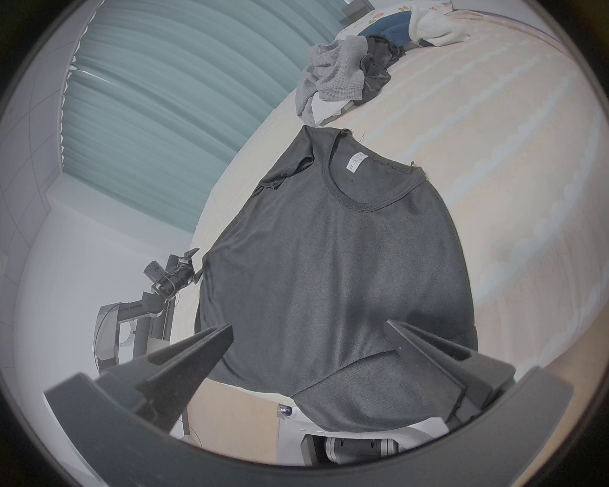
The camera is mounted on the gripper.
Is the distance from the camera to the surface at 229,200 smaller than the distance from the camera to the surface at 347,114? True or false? False
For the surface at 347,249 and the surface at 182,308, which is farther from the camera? The surface at 182,308
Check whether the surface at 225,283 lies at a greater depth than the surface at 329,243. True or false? True
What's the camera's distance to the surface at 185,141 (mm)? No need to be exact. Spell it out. One thousand two hundred fifty-six millimetres
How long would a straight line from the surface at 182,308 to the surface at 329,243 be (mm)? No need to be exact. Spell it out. Eight hundred fifty-one millimetres
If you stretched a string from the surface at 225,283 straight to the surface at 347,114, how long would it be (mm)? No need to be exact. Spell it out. Four hundred fifty-one millimetres
